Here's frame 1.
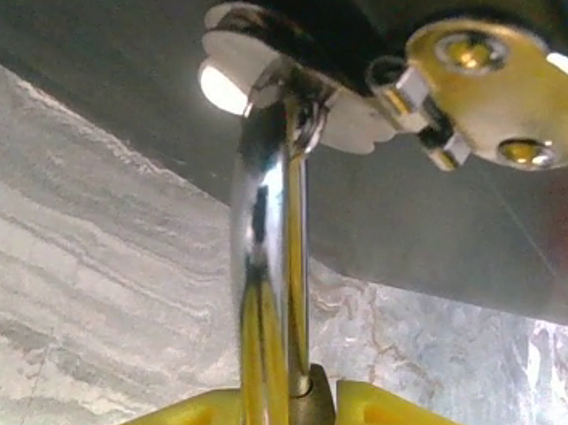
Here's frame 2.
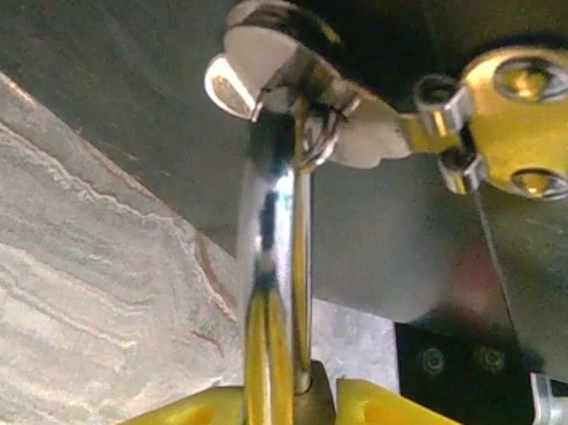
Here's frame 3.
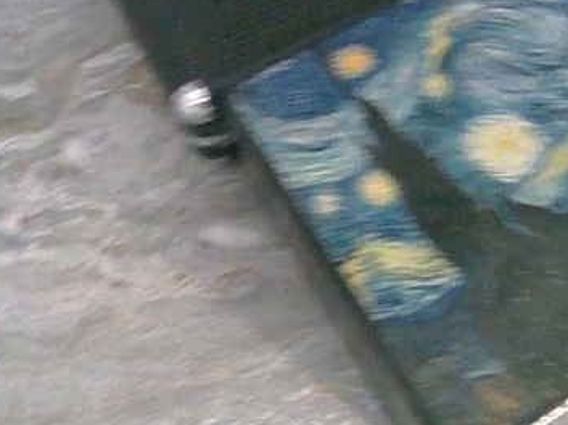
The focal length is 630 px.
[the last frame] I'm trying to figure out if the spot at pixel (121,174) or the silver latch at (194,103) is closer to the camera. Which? silver latch at (194,103)
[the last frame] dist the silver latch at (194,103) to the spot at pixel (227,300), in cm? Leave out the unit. 10.1
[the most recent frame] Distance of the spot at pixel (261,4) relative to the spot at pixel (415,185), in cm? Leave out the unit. 13.6
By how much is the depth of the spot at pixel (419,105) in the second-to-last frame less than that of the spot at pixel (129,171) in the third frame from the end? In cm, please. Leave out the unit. 5.6
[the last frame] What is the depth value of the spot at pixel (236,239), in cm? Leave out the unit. 34.0
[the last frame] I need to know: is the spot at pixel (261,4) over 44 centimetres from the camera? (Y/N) N
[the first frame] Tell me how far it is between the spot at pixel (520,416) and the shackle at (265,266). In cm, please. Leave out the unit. 33.1
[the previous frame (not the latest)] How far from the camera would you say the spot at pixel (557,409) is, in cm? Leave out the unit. 17.5
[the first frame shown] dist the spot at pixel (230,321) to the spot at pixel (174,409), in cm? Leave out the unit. 6.4
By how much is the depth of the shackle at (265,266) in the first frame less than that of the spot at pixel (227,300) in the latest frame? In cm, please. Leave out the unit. 26.9
